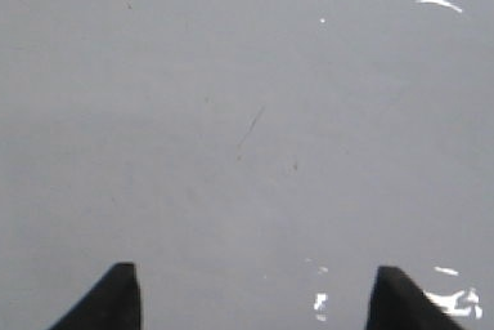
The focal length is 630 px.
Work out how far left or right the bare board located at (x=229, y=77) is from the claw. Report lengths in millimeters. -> 7 left
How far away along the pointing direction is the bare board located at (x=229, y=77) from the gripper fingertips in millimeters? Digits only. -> 109
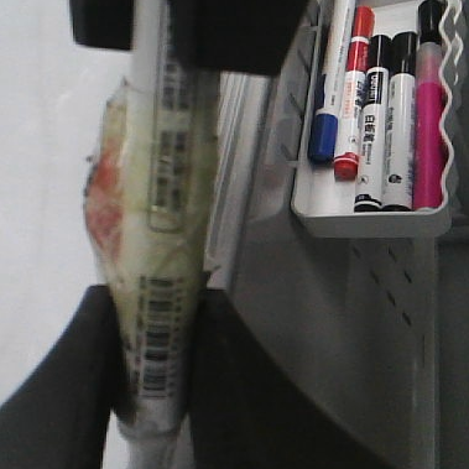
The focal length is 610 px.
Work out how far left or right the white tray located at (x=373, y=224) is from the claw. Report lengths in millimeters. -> 125 right
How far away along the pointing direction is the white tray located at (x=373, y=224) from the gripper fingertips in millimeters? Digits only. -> 212
